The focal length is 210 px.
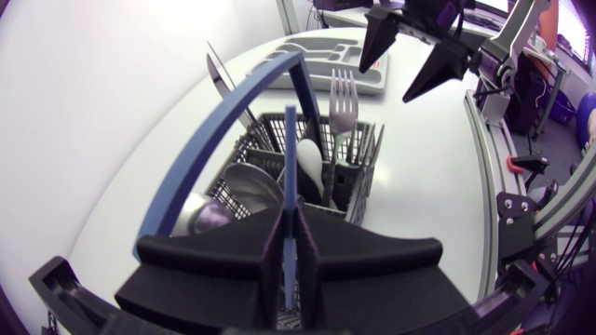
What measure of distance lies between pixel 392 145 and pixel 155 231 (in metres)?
0.359

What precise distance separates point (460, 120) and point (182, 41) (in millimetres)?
910

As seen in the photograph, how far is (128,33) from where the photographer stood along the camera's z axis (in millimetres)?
452

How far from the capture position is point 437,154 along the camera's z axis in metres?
0.301

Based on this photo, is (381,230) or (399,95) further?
(399,95)

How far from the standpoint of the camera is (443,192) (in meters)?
0.256

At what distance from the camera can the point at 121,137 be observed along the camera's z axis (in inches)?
20.61

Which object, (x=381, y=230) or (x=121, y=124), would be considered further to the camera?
(x=121, y=124)

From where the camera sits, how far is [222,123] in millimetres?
113

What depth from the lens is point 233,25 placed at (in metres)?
0.867

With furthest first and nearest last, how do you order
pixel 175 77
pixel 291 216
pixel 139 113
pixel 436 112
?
pixel 175 77, pixel 139 113, pixel 436 112, pixel 291 216

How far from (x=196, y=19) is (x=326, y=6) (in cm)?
87.3

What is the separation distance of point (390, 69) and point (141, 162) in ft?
2.470

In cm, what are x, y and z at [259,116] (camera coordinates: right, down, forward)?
(-4.0, -4.7, 27.7)

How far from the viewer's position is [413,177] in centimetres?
28.8

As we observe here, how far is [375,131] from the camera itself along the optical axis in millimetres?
370

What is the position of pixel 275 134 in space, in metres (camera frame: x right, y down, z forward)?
(-0.020, -0.025, 0.304)

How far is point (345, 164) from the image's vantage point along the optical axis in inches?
8.04

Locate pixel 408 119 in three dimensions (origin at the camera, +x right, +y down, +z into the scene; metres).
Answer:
(0.237, -0.064, 0.370)

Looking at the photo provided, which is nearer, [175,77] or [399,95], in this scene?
[399,95]

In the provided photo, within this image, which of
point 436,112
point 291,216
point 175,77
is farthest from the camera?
point 175,77

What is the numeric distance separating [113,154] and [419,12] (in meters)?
0.800

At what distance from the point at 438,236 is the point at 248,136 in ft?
0.954
